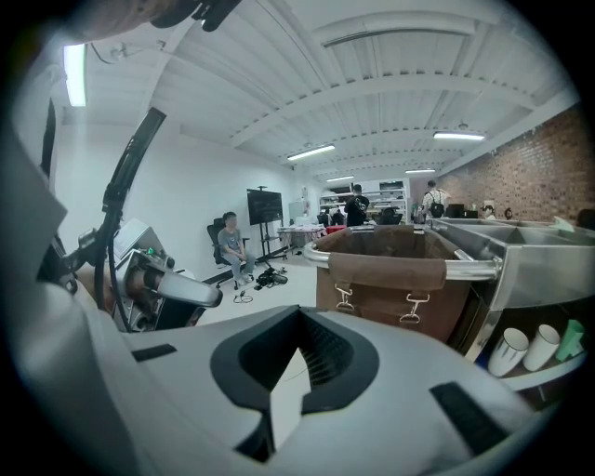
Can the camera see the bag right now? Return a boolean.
True
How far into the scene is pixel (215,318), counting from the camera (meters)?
The range from the camera to pixel (215,318) is 1.50 meters.
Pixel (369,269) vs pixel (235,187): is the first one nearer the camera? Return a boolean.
True
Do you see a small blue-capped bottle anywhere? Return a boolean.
False
